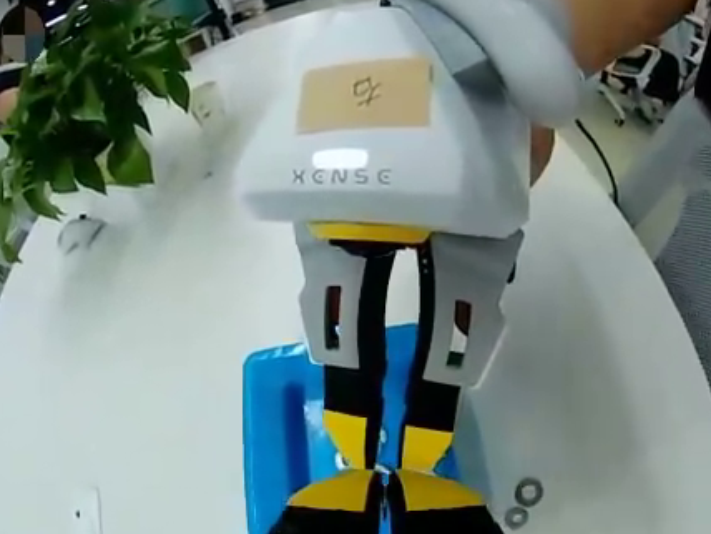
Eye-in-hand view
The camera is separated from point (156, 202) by 47.4 cm.
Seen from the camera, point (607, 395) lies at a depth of 19.4 cm.
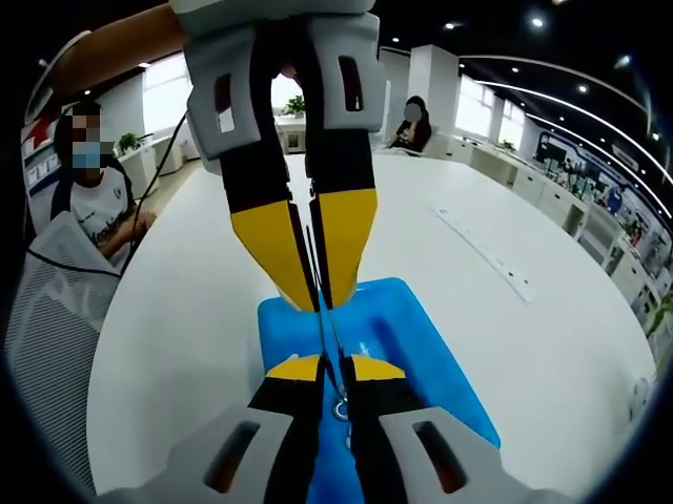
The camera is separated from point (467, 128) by 377.8 cm.
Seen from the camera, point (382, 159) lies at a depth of 73.8 cm.
